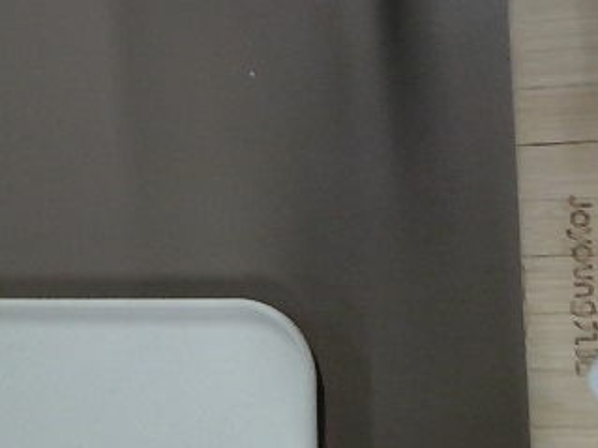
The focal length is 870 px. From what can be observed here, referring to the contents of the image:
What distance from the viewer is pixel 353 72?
14.82 inches

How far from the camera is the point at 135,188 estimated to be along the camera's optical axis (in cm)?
40.9

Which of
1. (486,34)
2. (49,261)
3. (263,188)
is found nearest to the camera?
(486,34)

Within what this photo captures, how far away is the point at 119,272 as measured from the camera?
16.25 inches

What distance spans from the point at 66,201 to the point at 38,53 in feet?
0.24

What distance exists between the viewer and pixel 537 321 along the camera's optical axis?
338 mm

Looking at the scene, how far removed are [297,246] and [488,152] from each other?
94 mm

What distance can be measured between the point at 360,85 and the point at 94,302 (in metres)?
0.16

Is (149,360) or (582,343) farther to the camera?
(149,360)

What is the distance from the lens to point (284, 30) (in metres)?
0.39

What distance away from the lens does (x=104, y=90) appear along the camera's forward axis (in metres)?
0.41

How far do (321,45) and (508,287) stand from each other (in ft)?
0.44

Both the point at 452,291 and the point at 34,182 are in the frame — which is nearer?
the point at 452,291

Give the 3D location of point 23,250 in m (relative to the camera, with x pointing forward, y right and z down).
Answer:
(0.428, -0.128, 0.012)

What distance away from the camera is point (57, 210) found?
0.42m

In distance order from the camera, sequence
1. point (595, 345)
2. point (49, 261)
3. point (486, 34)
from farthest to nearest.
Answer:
point (49, 261) > point (486, 34) > point (595, 345)

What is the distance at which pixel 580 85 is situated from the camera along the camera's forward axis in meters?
0.33

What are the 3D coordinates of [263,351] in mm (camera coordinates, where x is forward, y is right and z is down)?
(389, -15, 56)

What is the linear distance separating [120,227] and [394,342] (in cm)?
13.7

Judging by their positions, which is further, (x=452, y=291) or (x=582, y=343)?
(x=452, y=291)

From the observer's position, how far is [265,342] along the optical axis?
0.39 m

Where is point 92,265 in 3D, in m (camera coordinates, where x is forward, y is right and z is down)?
(0.417, -0.094, 0.019)

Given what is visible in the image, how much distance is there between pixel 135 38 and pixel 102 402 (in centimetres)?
16.7
